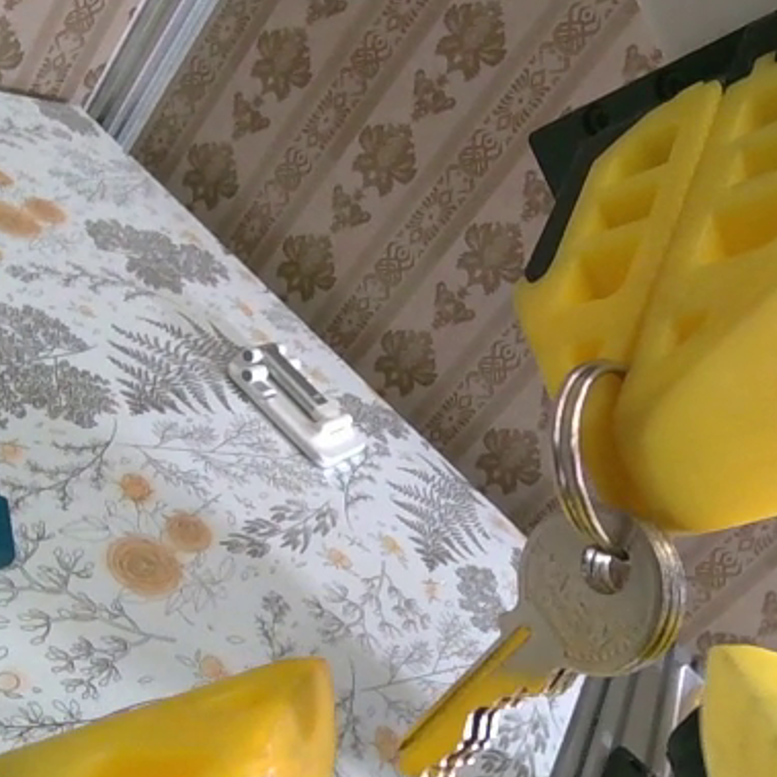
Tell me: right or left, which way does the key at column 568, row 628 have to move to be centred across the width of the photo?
Left
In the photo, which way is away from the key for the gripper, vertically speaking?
Down
